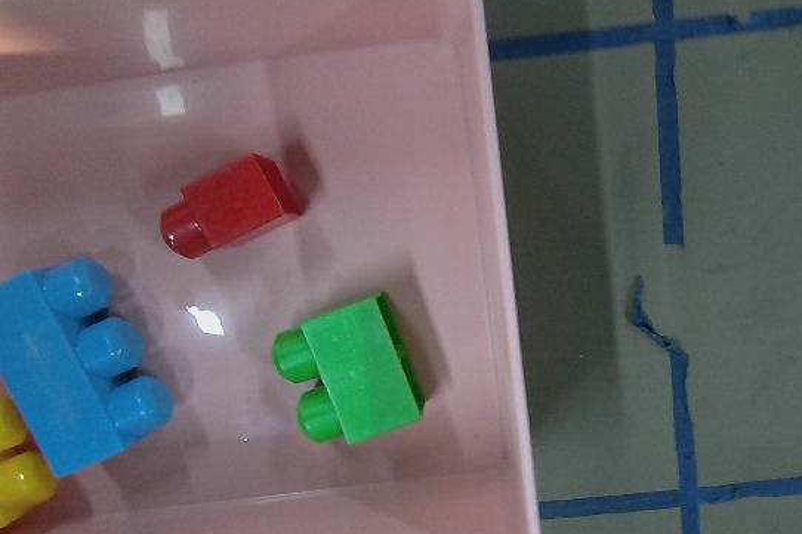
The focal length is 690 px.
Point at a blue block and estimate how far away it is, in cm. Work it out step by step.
Pixel: (67, 358)
Edges: (27, 272), (121, 452)
Span in the image = √((121 - 27)² + (452 - 272)²) = 203 px
Actual span ≈ 9.4 cm
Depth = focal length × actual span / span in the image = 690 × 9.4 / 203 = 32.0 cm
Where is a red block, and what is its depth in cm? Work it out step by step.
Pixel: (238, 201)
Edges: (164, 238), (283, 179)
Span in the image = √((283 - 164)² + (238 - 179)²) = 133 px
Actual span ≈ 6.0 cm
Depth = focal length × actual span / span in the image = 690 × 6.0 / 133 = 31.1 cm
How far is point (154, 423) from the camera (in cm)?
33.5
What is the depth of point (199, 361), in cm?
35.6
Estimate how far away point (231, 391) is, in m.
0.358
